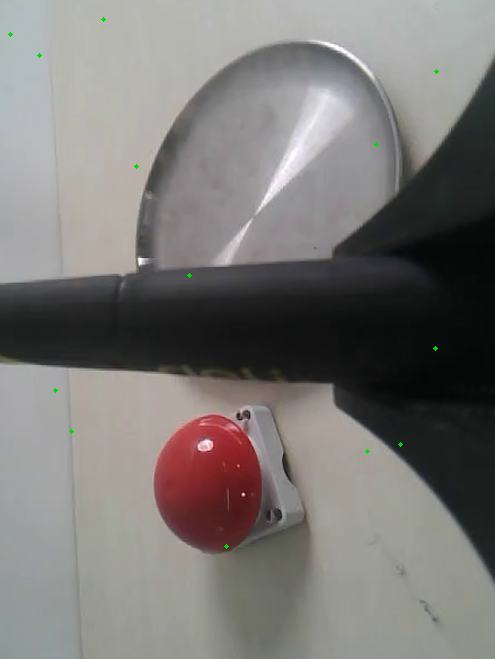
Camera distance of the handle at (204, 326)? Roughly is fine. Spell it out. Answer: four inches
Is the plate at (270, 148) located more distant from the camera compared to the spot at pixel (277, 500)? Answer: yes
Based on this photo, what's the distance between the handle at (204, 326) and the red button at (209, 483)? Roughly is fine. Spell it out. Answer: twelve inches
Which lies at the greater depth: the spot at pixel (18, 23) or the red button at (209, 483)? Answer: the spot at pixel (18, 23)
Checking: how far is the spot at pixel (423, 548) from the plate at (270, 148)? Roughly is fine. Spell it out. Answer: twelve inches
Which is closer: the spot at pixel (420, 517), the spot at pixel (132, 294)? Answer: the spot at pixel (132, 294)
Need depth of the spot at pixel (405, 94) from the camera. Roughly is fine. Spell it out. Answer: fifteen inches
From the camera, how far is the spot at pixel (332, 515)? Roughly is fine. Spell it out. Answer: fifteen inches
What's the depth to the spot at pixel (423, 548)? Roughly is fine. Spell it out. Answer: thirteen inches
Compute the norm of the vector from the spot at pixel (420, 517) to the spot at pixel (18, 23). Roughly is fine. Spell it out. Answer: twenty-nine inches
